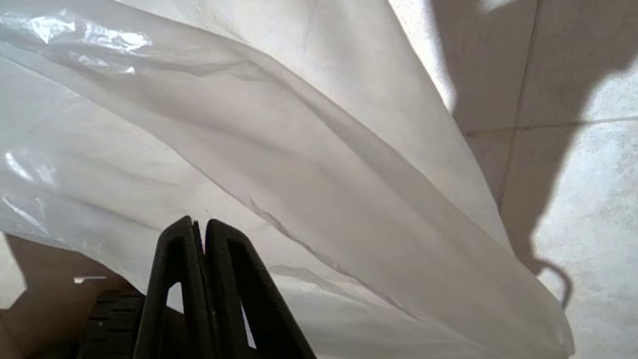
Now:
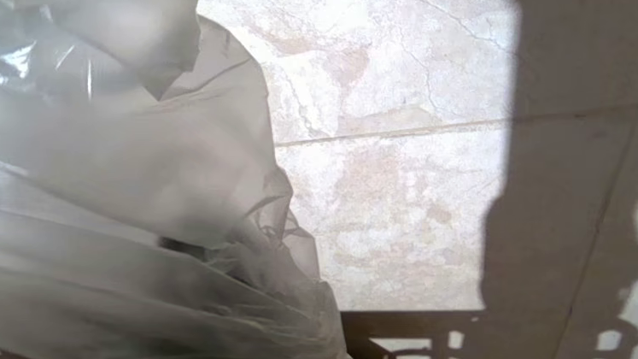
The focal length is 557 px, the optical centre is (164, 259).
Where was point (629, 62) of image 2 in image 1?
[503, 93]
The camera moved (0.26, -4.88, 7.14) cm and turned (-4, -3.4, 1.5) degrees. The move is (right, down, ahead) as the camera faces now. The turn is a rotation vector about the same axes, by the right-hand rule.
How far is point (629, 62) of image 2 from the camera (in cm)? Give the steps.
Same point in image 1: (503, 93)
Lens distortion: small
With the camera's turn undone = (503, 93) rotated by (4, 3.4, -1.5) degrees = (554, 32)
Parallax in x = 554 - 629 = -75 px
Pixels from centre = 554 - 164 = 390 px
Depth = (focal length * move right - pixels from centre * move ahead) / parallax = (557 * 0.26 - 390 * 7.14) / (-75) = (144.82 - 2784.6) / (-75) = -2639.78 / (-75) = 35.2 cm
